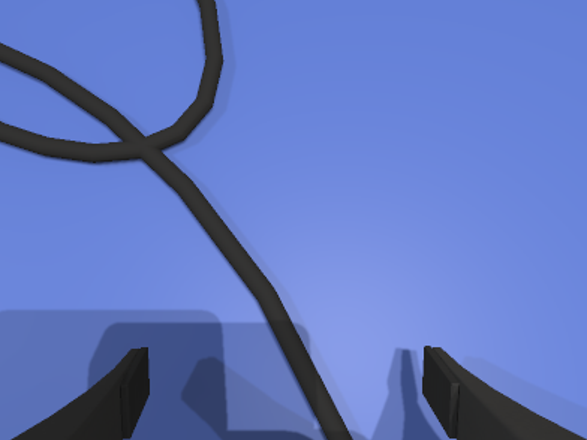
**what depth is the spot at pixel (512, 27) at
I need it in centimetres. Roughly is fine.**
Maybe 17 cm.

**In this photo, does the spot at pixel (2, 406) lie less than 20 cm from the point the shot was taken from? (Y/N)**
Y.

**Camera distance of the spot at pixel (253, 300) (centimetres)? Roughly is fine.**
Estimated at 14 cm.

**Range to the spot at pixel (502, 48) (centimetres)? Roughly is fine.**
The camera is 17 cm from the spot at pixel (502, 48).

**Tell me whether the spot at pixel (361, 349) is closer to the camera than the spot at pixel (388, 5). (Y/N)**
Y.

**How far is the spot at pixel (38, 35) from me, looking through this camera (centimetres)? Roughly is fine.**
I'd say 16 cm.

